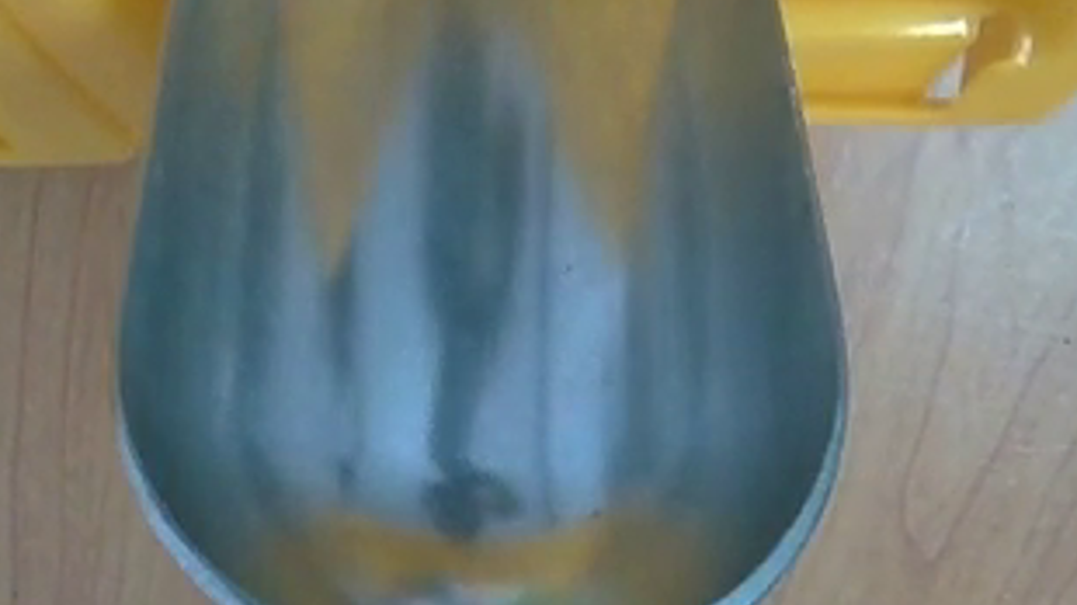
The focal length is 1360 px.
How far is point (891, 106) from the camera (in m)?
0.166
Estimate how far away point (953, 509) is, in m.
0.247
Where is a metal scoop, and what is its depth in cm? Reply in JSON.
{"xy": [484, 352], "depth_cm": 11.0}
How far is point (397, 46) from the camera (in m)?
0.119
